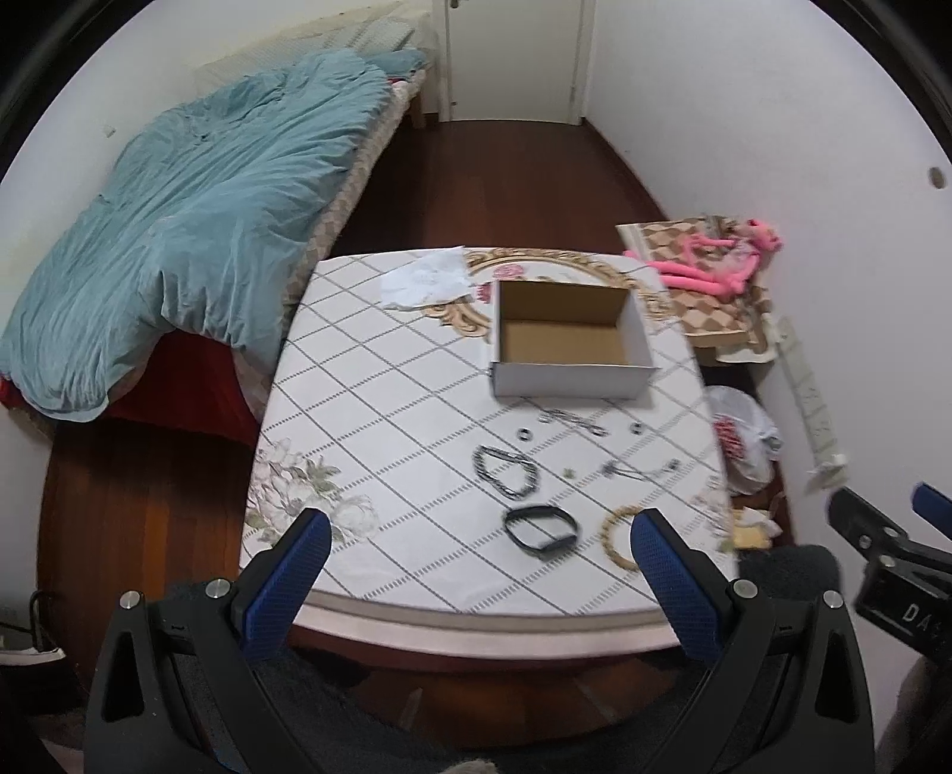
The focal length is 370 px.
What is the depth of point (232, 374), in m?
0.476
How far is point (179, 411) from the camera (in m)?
0.559
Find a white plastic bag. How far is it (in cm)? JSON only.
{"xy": [748, 436], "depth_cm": 66.2}
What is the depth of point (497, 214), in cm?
129.0
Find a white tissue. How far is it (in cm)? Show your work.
Location: (438, 278)
Endpoints: (380, 286), (468, 271)
Apparent size = √((468 - 380)² + (286 - 271)²) = 89 px
True size ≈ 12.7 cm
Distance = focal length × true size / apparent size = 370 × 12.7 / 89 = 52.8 cm
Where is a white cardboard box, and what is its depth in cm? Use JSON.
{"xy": [563, 340], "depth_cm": 45.0}
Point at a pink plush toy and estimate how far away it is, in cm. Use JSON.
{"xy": [755, 240], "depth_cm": 67.2}
